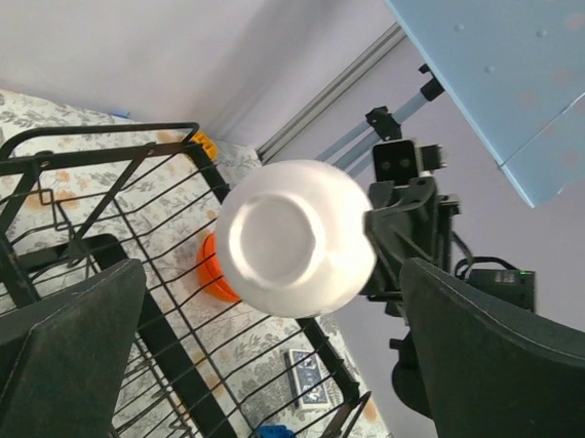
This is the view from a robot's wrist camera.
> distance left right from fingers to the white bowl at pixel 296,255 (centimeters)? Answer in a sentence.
The horizontal offset in the image from the tool tip to the white bowl at pixel 296,255 is 1.1 cm right.
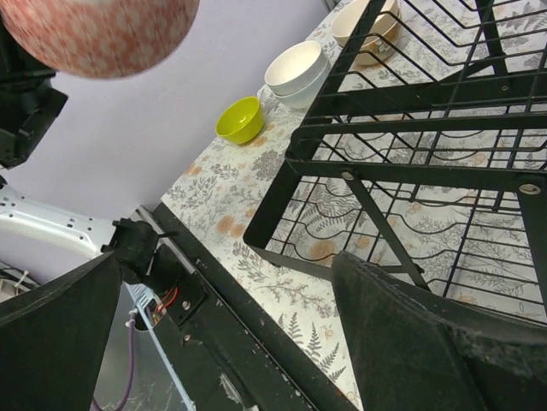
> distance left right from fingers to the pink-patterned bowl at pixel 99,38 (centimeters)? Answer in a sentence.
The horizontal offset in the image from the tool tip to the pink-patterned bowl at pixel 99,38 is 6.2 cm left.
